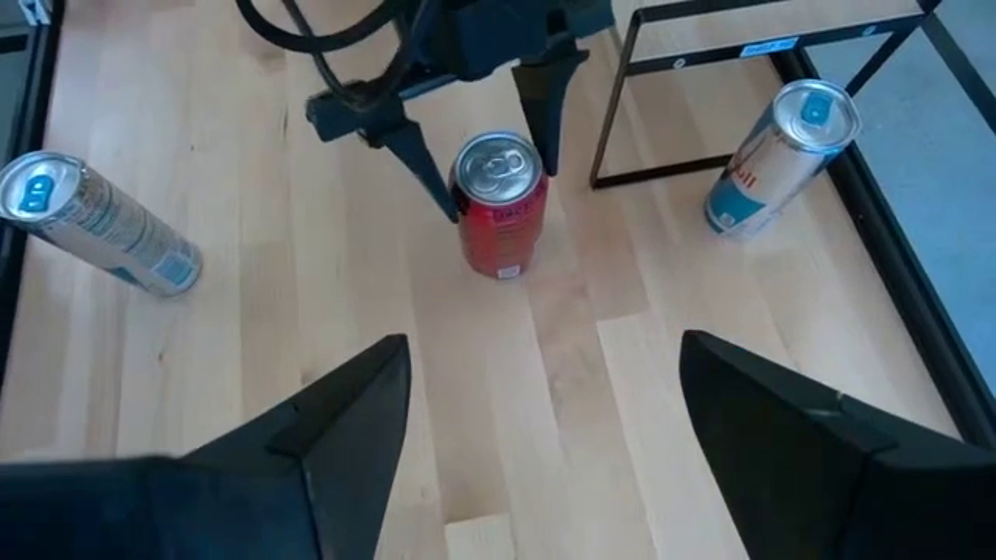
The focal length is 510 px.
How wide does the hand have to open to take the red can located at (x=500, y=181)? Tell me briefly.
5.5 centimeters wide.

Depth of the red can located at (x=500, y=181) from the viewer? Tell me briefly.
Roughly 31.6 centimeters from the viewpoint.

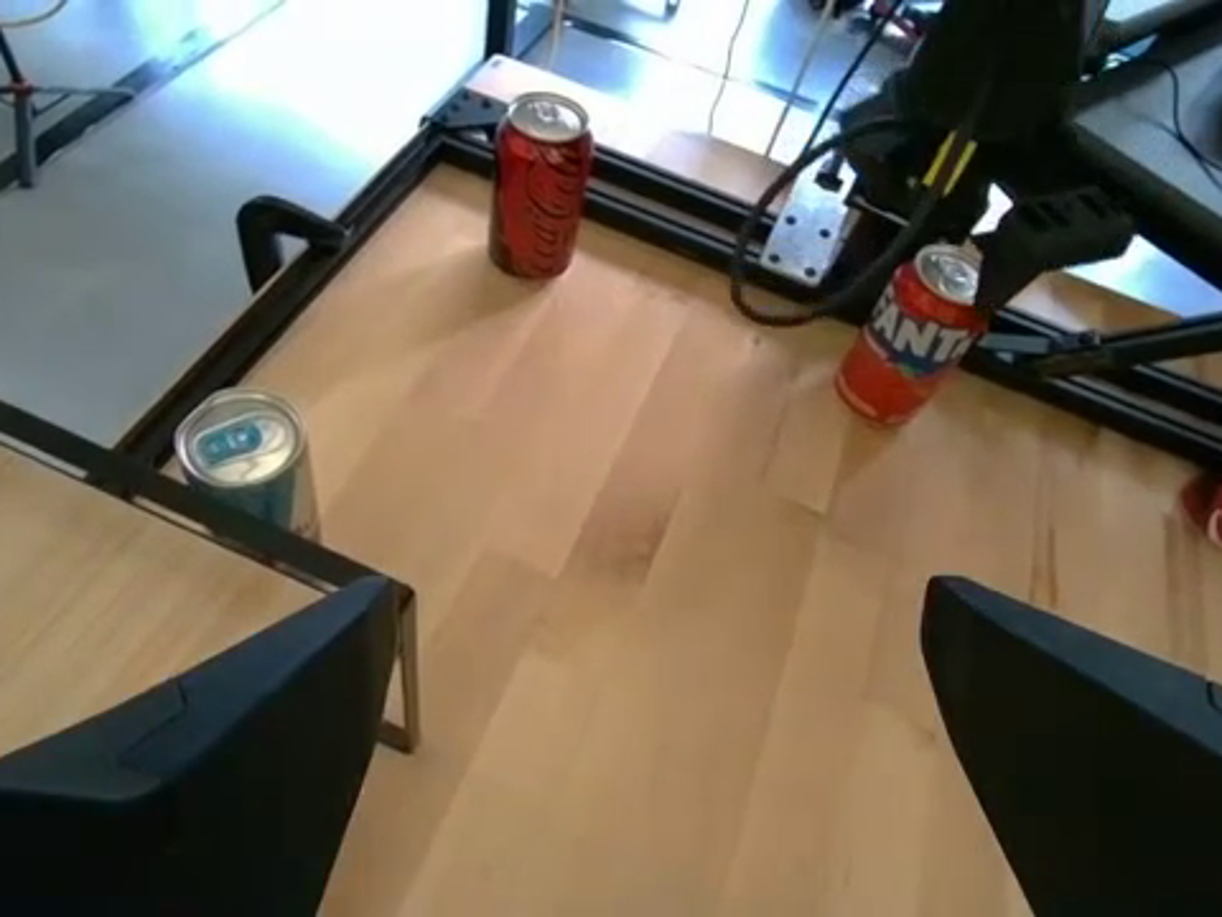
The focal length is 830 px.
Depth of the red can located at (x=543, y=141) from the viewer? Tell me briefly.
Roughly 53.4 centimeters from the viewpoint.

